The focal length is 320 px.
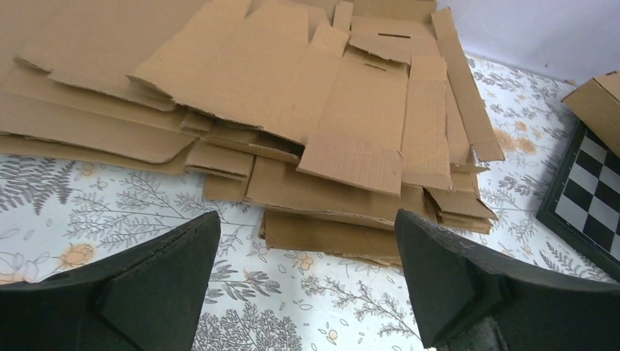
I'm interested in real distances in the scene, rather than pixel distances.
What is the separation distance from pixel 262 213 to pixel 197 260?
0.611 ft

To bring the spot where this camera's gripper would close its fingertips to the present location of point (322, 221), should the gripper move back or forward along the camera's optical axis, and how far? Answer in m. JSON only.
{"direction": "forward", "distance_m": 0.124}

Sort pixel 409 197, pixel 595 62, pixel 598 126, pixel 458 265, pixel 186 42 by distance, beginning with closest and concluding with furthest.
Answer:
pixel 458 265, pixel 409 197, pixel 186 42, pixel 598 126, pixel 595 62

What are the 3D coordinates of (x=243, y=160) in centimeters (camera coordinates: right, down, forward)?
(-6.3, -1.7, 29.1)

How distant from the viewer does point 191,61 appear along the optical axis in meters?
0.336

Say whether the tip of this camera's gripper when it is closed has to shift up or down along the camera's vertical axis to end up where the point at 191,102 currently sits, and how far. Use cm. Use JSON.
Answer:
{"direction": "up", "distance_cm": 9.0}

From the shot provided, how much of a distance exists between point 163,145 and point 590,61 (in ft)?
2.336

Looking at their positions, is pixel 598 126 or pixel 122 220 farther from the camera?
pixel 598 126

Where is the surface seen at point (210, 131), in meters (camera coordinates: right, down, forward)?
(-0.096, -0.045, 0.301)

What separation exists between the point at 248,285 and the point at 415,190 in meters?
0.190

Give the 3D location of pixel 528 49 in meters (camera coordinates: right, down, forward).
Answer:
(0.385, -0.229, 0.550)

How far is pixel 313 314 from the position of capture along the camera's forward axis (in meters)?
0.271

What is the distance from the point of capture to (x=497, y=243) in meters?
0.352

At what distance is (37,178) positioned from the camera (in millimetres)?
275

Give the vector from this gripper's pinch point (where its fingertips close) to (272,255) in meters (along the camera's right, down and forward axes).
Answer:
(-0.034, 0.052, 0.139)

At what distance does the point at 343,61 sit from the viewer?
41.1cm

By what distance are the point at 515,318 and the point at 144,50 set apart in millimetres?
387

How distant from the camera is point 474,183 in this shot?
1.168 ft

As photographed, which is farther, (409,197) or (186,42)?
(186,42)

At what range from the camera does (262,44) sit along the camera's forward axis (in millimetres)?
383

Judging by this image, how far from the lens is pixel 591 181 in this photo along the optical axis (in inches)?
16.09

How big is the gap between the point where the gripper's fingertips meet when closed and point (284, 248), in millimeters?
96

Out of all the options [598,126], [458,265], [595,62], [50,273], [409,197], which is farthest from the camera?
[595,62]

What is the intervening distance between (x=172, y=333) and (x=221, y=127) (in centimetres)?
23.5

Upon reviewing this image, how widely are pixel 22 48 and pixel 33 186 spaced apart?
0.136 metres

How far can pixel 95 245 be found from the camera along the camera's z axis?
0.259m

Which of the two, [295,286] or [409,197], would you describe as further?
[409,197]
